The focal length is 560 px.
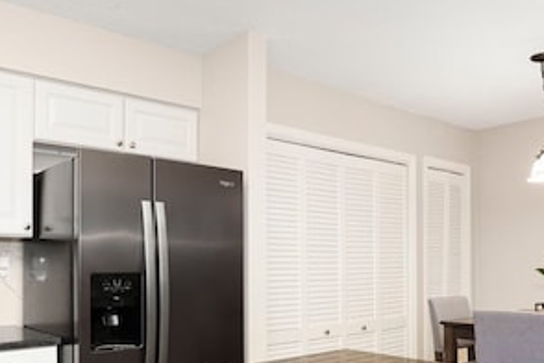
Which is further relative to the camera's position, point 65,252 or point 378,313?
point 378,313

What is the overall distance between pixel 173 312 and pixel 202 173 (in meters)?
0.69

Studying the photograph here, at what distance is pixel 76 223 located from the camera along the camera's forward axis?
2.37m

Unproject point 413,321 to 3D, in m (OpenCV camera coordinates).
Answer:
(1.12, 1.11, 4.31)

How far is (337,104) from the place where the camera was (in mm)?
4071

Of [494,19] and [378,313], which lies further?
[378,313]

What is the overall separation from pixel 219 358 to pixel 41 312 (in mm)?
880

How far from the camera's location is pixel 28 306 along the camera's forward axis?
9.13ft

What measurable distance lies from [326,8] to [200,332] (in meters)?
1.68

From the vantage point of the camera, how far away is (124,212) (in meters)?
2.49

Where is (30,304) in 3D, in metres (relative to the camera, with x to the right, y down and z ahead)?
(-1.21, 0.63, 2.76)

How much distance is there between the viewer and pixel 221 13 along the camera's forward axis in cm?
293

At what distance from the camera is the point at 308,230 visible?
12.0 feet

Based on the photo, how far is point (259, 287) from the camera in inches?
117

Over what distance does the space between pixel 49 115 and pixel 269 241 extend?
1389 millimetres

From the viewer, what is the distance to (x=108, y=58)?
10.2 feet

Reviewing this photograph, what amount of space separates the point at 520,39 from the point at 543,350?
1753 millimetres

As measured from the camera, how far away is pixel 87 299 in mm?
2336

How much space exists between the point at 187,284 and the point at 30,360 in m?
0.76

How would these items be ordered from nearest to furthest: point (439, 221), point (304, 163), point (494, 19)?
1. point (494, 19)
2. point (304, 163)
3. point (439, 221)

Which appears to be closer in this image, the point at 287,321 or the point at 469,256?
the point at 287,321

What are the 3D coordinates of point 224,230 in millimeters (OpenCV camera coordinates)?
(-239, 259, 2823)

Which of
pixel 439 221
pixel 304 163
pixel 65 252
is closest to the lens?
pixel 65 252
